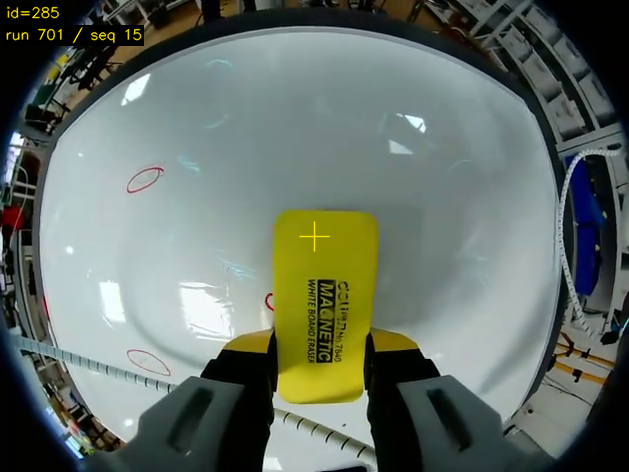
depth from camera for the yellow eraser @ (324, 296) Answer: 3.4 inches
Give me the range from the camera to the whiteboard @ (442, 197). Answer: 5.0 inches
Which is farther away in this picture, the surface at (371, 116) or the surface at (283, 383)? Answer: The surface at (371, 116)
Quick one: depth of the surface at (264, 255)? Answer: 4.6 inches
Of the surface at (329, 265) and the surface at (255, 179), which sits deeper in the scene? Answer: The surface at (255, 179)
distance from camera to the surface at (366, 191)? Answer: 4.8 inches
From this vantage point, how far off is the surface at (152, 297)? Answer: 4.4 inches
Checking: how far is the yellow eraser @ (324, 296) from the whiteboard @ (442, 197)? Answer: 4.3 inches
